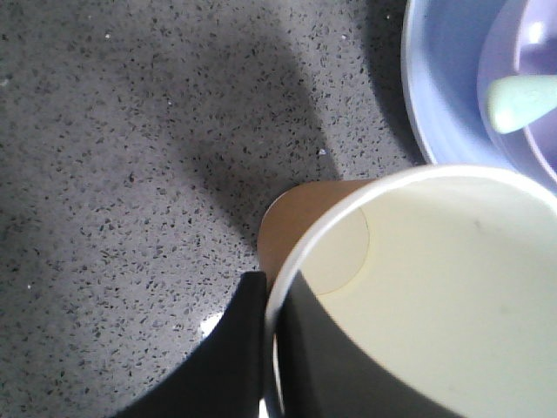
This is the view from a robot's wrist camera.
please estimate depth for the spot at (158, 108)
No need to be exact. It's about 206 mm away.
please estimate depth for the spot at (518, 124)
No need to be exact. Estimated at 170 mm.
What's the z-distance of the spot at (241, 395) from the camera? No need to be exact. The depth is 64 mm.
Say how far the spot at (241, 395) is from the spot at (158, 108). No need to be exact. My estimate is 165 mm.
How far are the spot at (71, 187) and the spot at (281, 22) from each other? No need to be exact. It's about 129 mm.
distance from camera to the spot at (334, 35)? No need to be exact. Roughly 224 mm from the viewpoint.
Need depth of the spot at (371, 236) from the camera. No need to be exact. Somewhere near 210 mm.
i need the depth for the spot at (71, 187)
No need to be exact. Around 199 mm.
